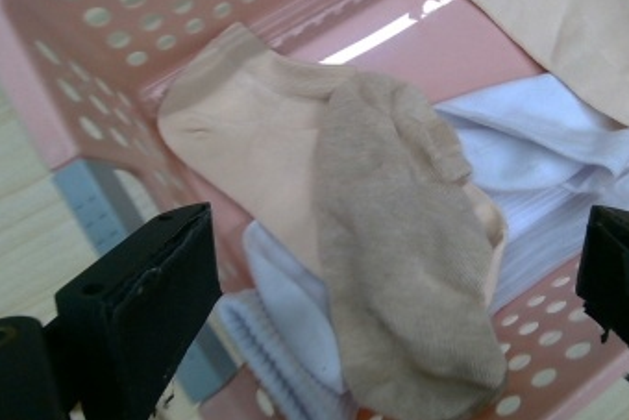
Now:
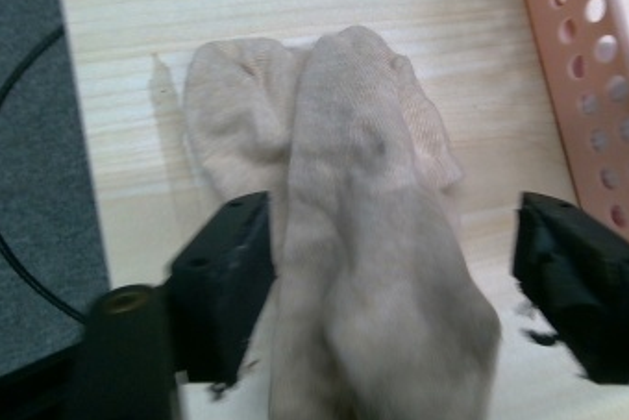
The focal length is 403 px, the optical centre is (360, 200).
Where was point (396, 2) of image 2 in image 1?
[85, 249]
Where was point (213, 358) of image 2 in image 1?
on the gripper
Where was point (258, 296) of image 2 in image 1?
on the gripper
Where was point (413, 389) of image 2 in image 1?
out of view
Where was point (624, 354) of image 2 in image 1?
on the gripper
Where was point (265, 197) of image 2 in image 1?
on the gripper
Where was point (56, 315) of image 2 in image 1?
out of view
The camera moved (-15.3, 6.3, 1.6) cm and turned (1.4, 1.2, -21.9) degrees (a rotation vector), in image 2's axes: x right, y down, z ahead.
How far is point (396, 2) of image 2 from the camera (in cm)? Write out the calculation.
Match in image 1: (85, 249)
Lens distortion: small
With the camera's turn undone = (85, 249) rotated by (-1.4, -1.2, 21.9) degrees = (72, 150)
Disparity in x = 72 - 396 = -324 px
Pixels from centre = 72 - 360 = -288 px
Depth = (focal length × move right - pixels from centre × move ahead) / disparity = (403 × (-15.3) - (-288) × 1.6) / (-324) = (-6165.9 - (-460.8)) / (-324) = -5705.1 / (-324) = 17.6 cm
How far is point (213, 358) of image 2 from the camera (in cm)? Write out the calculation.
Match in image 1: it moves with the camera, so can't triangulate
Estimated depth ≈ 7.0 cm
